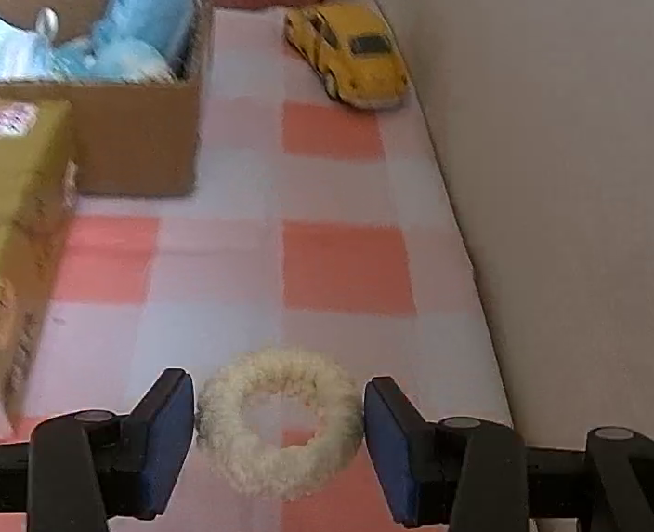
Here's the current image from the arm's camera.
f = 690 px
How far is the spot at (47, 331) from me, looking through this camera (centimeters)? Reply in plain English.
Looking through the camera, the spot at (47, 331) is about 25.3 cm away.
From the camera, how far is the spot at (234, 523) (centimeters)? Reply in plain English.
From the lens, the spot at (234, 523) is about 20.6 cm away.
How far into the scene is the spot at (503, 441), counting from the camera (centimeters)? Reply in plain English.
The distance between the lens and the spot at (503, 441) is 9.3 cm.
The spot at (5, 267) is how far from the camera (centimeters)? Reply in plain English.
From the viewpoint of this photo, the spot at (5, 267) is 20.5 cm away.
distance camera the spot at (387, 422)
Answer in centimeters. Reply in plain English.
From the lens, the spot at (387, 422) is about 11.7 cm away.
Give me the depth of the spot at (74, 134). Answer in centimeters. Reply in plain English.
The spot at (74, 134) is at a depth of 28.2 cm.
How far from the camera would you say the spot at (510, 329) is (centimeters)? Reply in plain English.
Along the camera's viewing axis, the spot at (510, 329) is 27.0 cm out.
